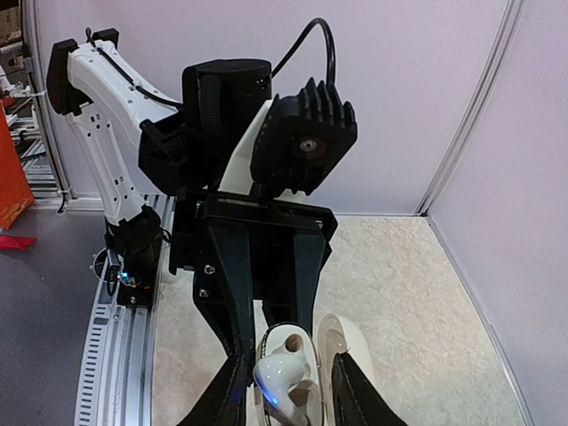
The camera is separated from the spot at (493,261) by 60.7cm.
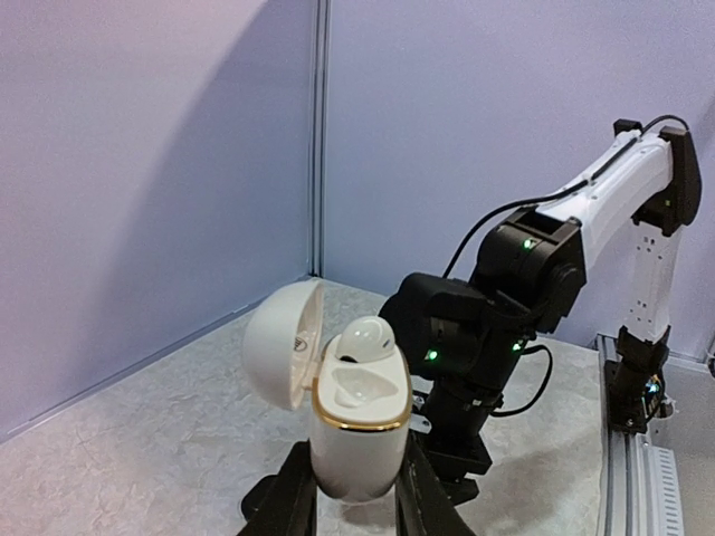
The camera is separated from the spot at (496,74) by 67.8cm.
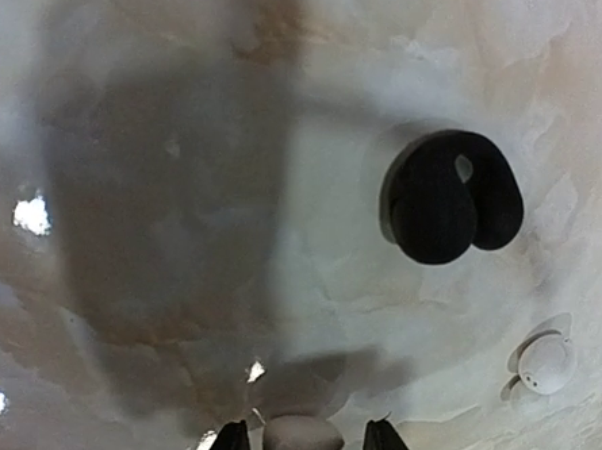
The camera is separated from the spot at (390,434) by 8.4cm.
